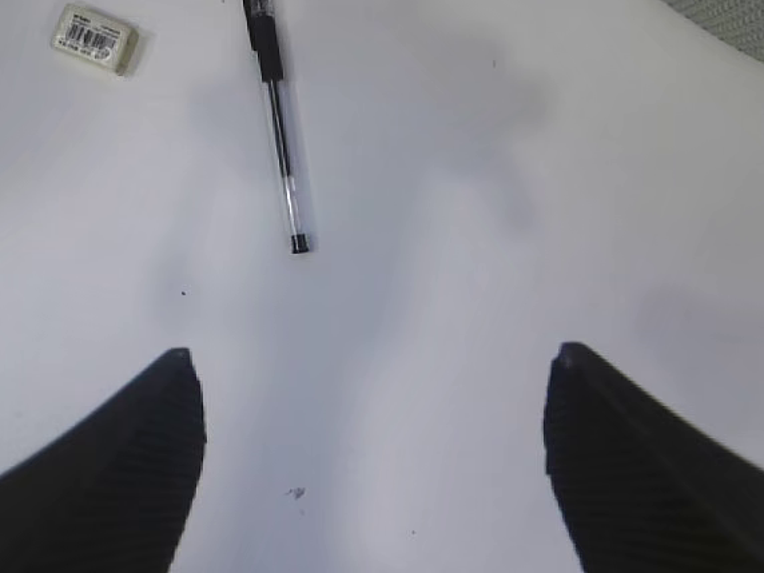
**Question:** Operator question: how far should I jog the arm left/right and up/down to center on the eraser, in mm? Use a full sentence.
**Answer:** Getting the TCP in line with the eraser takes 124 millimeters to the left and 26 millimeters up.

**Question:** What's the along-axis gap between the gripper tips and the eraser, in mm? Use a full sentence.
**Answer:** Along the tool axis, the eraser sits beyond the tool tip by 220 millimeters.

